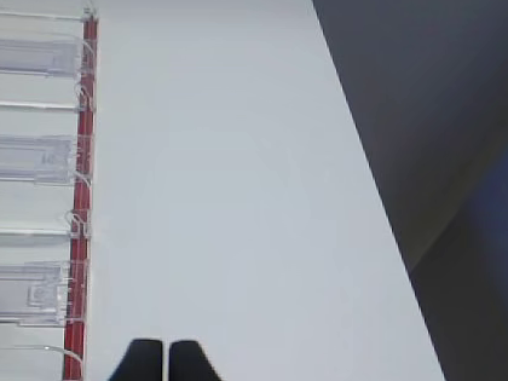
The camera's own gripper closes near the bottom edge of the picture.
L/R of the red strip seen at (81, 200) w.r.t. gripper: left
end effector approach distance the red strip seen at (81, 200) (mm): 258
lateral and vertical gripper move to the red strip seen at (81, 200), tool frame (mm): left by 56, then down by 42
